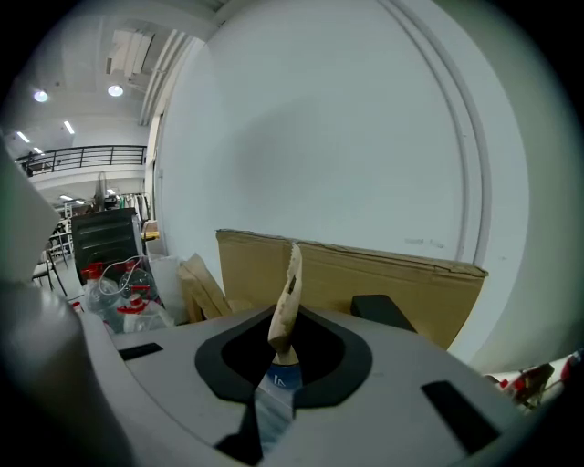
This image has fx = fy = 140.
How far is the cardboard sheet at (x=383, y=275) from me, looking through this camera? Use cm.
Approximately 17.0 centimeters

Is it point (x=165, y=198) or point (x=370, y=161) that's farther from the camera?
Point (x=165, y=198)

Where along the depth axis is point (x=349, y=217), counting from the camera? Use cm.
Approximately 20.9 centimeters

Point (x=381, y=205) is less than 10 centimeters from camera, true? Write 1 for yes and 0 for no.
0

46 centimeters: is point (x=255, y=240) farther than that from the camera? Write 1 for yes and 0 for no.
0

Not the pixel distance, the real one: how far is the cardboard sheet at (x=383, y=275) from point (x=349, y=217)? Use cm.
Approximately 10.1 centimeters

